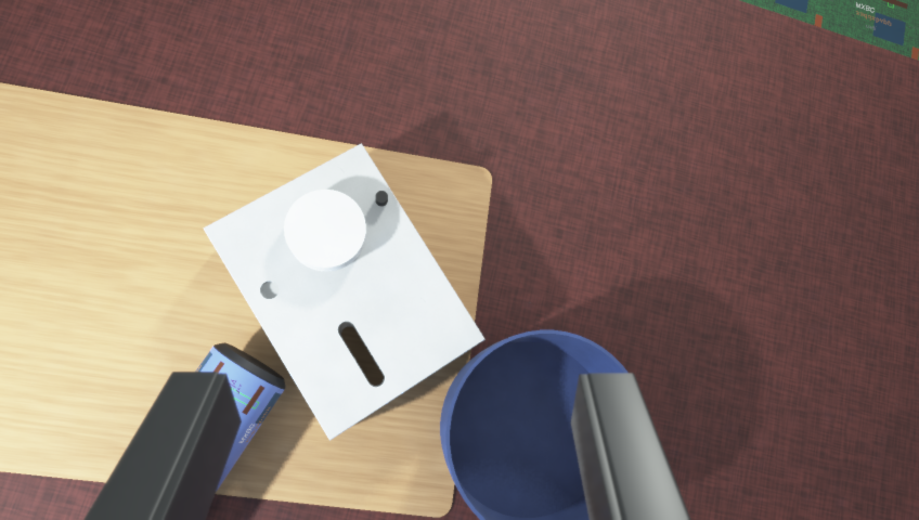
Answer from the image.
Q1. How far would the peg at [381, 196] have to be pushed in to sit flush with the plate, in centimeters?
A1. 1

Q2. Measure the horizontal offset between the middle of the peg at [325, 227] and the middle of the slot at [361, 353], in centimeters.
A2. 8

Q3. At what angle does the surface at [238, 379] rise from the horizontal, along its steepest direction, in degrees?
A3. 7

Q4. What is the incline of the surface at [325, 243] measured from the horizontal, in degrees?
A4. 0

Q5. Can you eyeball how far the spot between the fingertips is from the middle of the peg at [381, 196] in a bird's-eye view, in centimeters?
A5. 12

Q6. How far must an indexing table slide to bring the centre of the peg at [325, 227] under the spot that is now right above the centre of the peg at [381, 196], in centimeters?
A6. 4

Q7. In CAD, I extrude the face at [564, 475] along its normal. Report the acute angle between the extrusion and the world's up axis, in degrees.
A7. 0

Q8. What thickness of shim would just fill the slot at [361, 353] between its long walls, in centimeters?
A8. 1

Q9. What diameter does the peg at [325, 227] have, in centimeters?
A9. 5

